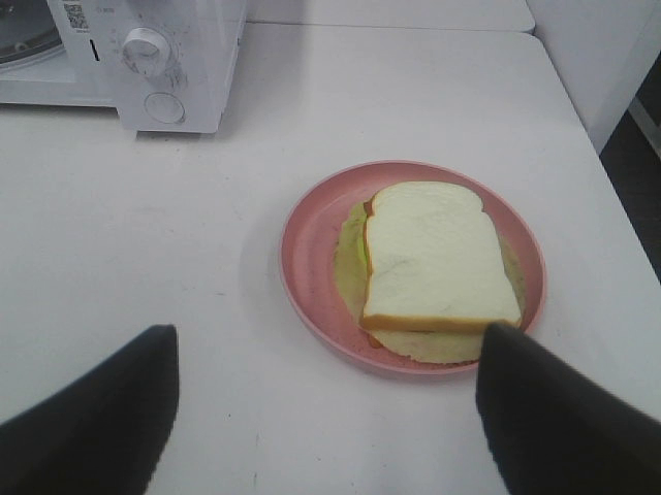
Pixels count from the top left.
forward end effector travel left to the plate near (309, 254) (centimetres): 29
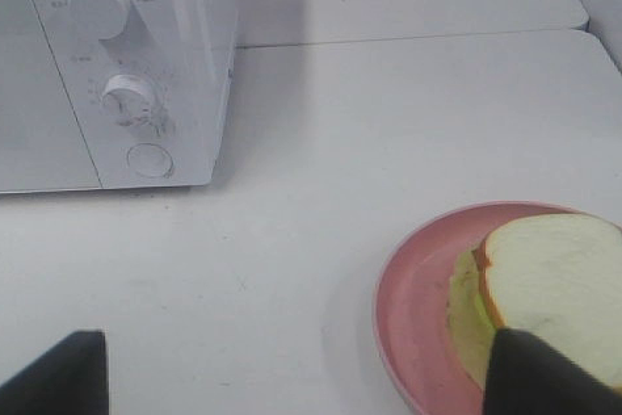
forward end effector travel left to the sandwich near (572, 297) (centimetres): 25
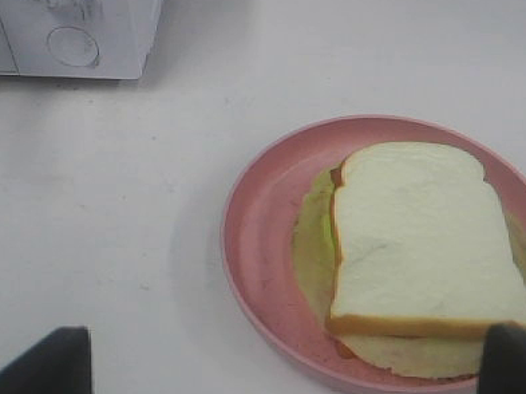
forward end effector travel left to the sandwich near (428, 241) (centimetres): 24
